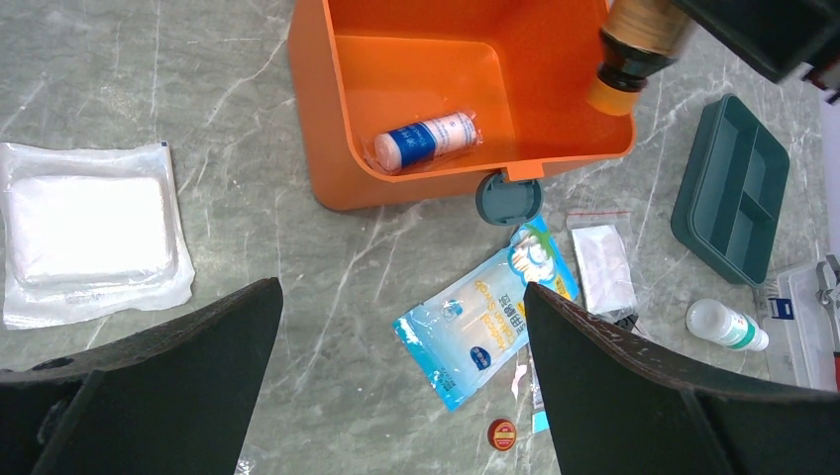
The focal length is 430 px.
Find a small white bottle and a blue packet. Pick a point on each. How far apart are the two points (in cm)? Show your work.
Small white bottle: pixel (721, 326), depth: about 46.4 cm
Blue packet: pixel (462, 332), depth: about 36.2 cm
Offset in the image plane: about 29.6 cm
Depth offset = 46.4 - 36.2 = 10.2 cm
Straight-line distance = sqrt(offset in the image plane^2 + depth offset^2) = sqrt(29.6^2 + 10.2^2) = 31.3 cm
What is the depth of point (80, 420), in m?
0.06
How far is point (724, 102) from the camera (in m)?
0.53
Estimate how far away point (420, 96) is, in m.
0.38
